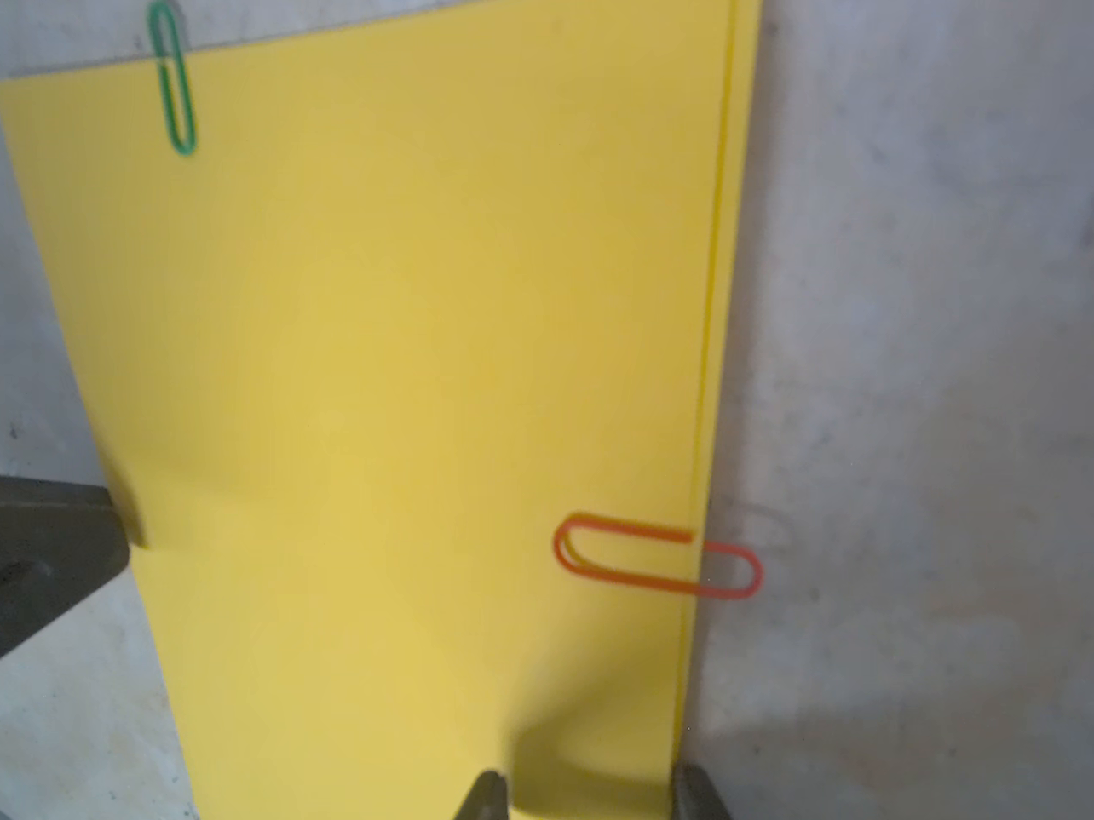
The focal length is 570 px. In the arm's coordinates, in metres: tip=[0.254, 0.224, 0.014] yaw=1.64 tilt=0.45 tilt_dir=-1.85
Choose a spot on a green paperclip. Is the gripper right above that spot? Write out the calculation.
Green paperclip: pixel (164, 17)
Where the gripper would land: (606, 767)
Gap right in the picture ≈ -0.078 m
Gap up in the picture ≈ 0.111 m
Picture right, in the arm's axes = (cos(yaw), sin(yaw)) = (cos(1.64), sin(1.64)) = (-0.069, 0.998)
Picture up, in the arm's axes = (-sin(yaw), cos(yaw)) = (-0.998, -0.069)
Move = gap right × picture right + gap up × picture up = -0.078 × (-0.069, 0.998) + 0.111 × (-0.998, -0.069) = (-0.105, -0.086) m
Goal = tip + move = (0.254, 0.224) + (-0.105, -0.086) = (0.149, 0.138) m
Distance to move = √((-0.105)² + (-0.086)²) = 0.136 m
Lined up (within 0.02 m)? 0.136 ≥ 0.02, so no
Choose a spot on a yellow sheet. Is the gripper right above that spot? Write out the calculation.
Yellow sheet: pixel (391, 312)
Where the gripper would land: (606, 767)
Gap right in the picture ≈ -0.036 m
Gap up in the picture ≈ 0.070 m
Picture right, in the arm's axes = (cos(yaw), sin(yaw)) = (cos(1.64), sin(1.64)) = (-0.069, 0.998)
Picture up, in the arm's axes = (-sin(yaw), cos(yaw)) = (-0.998, -0.069)
Move = gap right × picture right + gap up × picture up = -0.036 × (-0.069, 0.998) + 0.070 × (-0.998, -0.069) = (-0.067, -0.041) m
Goal = tip + move = (0.254, 0.224) + (-0.067, -0.041) = (0.187, 0.183) m
Distance to move = √((-0.067)² + (-0.041)²) = 0.079 m
Lined up (within 0.02 m)? 0.079 ≥ 0.02, so no
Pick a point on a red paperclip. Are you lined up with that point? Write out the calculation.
Red paperclip: pixel (584, 521)
Where the gripper would land: (606, 767)
Gap right in the picture ≈ -0.004 m
Gap up in the picture ≈ 0.042 m
Picture right, in the arm's axes = (cos(yaw), sin(yaw)) = (cos(1.64), sin(1.64)) = (-0.069, 0.998)
Picture up, in the arm's axes = (-sin(yaw), cos(yaw)) = (-0.998, -0.069)
Move = gap right × picture right + gap up × picture up = -0.004 × (-0.069, 0.998) + 0.042 × (-0.998, -0.069) = (-0.042, -0.007) m
Goal = tip + move = (0.254, 0.224) + (-0.042, -0.007) = (0.212, 0.217) m
Distance to move = √((-0.042)² + (-0.007)²) = 0.043 m
Lined up (within 0.02 m)? 0.043 ≥ 0.02, so no
